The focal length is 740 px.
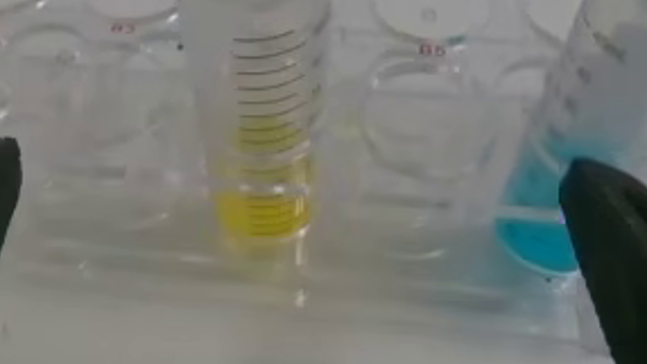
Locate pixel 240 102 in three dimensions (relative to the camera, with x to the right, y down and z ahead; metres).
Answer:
(-0.018, -0.016, 0.153)

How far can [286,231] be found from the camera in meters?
0.190

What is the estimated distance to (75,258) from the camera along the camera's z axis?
0.218 metres

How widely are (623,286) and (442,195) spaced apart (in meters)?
0.108

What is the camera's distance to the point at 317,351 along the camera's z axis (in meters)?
0.208

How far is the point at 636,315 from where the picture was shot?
0.102 meters

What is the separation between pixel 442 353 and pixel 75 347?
10.4cm

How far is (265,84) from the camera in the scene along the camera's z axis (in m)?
0.148

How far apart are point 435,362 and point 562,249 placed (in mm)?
47

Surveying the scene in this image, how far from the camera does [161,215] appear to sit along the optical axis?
0.220 meters

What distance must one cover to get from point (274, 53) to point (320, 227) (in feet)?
0.299

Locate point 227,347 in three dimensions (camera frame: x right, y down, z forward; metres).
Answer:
(-0.028, 0.047, 0.207)

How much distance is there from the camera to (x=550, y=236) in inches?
7.45

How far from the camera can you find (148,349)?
205mm

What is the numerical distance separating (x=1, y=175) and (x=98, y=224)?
116 mm

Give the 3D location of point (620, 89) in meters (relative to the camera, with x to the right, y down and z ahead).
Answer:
(0.056, -0.017, 0.148)

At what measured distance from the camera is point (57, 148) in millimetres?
207

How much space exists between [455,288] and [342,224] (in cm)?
3.8
